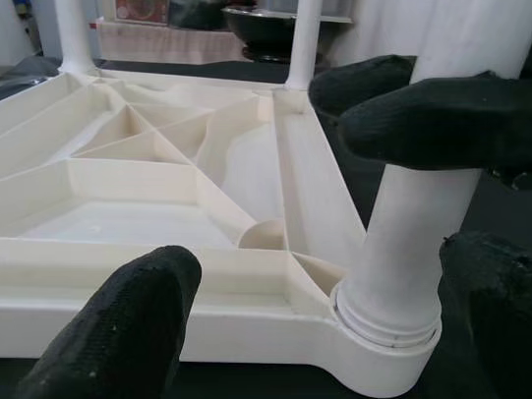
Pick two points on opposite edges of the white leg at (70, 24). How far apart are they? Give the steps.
True size ~ 3.6 cm
Edges: (58, 26), (86, 23)
Apparent size = sqrt((86 - 58)**2 + (26 - 23)**2) = 28 px
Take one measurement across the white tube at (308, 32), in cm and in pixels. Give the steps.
True size ~ 3.6 cm
Edges: (294, 30), (318, 34)
Apparent size = sqrt((318 - 294)**2 + (34 - 30)**2) = 24 px
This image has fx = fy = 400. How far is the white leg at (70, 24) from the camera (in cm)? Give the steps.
Distance from the camera = focal length * true size / apparent size = 400 * 3.6 / 28 = 51.4 cm
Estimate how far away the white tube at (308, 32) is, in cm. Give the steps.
Distance from the camera = focal length * true size / apparent size = 400 * 3.6 / 24 = 60.0 cm
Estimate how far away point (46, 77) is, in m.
0.57
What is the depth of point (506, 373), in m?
0.07
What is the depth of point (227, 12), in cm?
109.6
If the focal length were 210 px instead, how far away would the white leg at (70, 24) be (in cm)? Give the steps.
Distance from the camera = focal length * true size / apparent size = 210 * 3.6 / 28 = 27.0 cm
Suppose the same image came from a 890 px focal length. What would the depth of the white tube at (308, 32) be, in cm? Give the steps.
Distance from the camera = focal length * true size / apparent size = 890 * 3.6 / 24 = 133.5 cm
